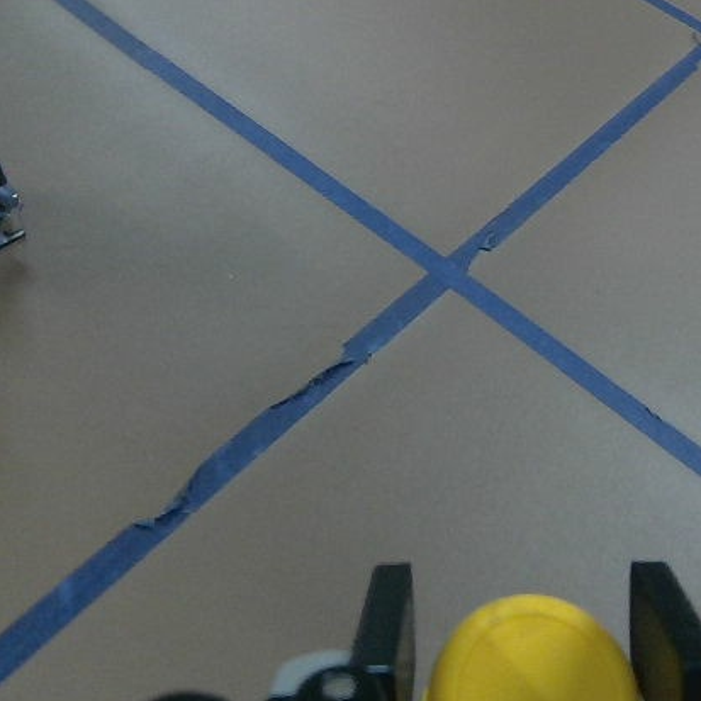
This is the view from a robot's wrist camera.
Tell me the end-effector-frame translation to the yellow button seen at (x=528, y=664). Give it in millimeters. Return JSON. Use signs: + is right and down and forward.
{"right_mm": 0, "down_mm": 2, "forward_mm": -18}
